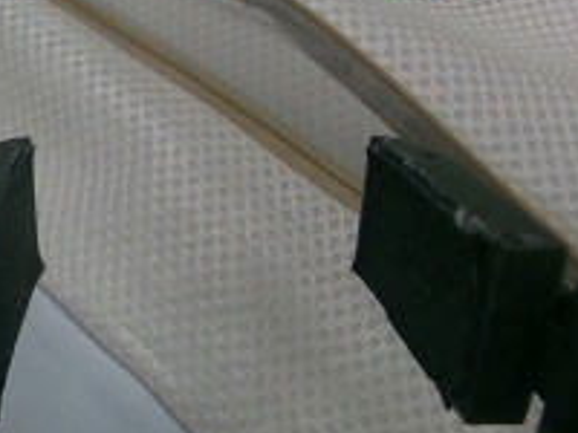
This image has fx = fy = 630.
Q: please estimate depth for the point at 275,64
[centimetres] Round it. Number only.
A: 16
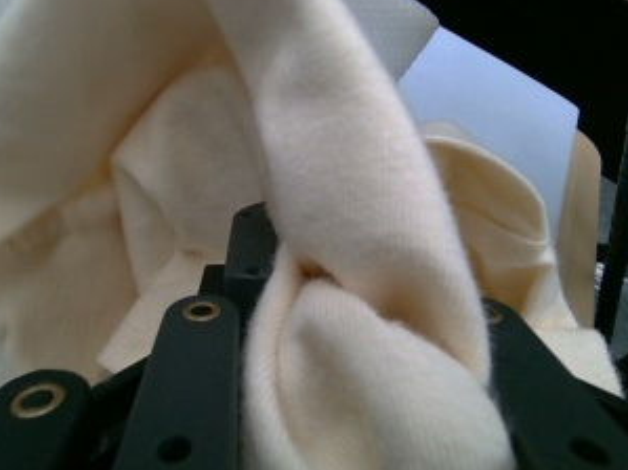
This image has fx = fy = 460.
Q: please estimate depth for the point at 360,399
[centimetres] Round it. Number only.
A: 6
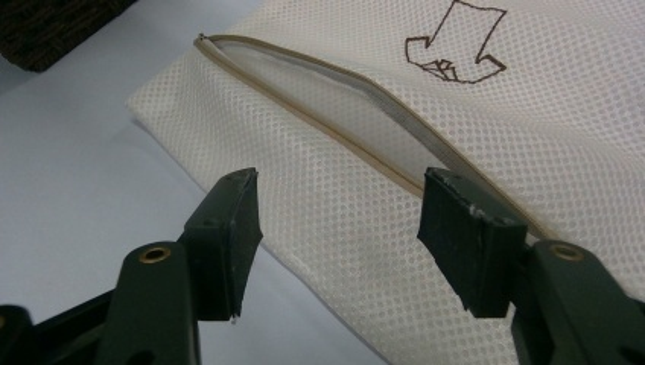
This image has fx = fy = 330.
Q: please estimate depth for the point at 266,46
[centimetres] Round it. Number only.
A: 19
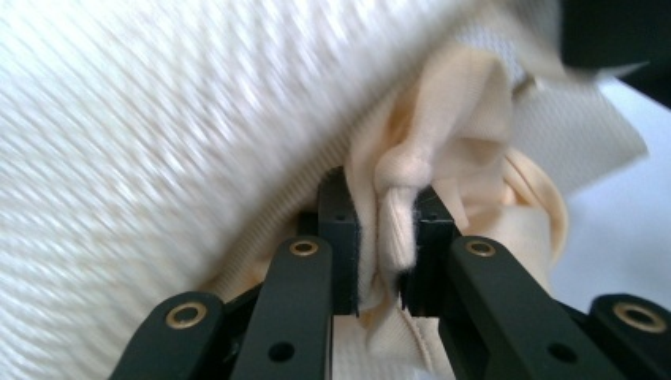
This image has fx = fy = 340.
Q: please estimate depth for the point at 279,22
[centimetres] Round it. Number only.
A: 9
